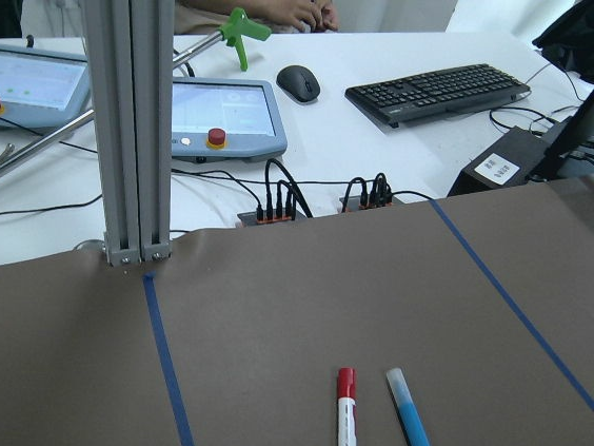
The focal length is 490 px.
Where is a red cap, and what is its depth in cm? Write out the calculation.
Pixel: (347, 373)
Edge pixels: (346, 368), (346, 396)
Size in the image = 396 - 368 = 28 px
True size ≈ 2.7 cm
Distance = focal length × true size / size in the image = 490 × 2.7 / 28 = 47.2 cm
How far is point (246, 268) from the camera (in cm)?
54.3
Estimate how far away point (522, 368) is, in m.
0.51
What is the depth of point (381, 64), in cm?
115.8
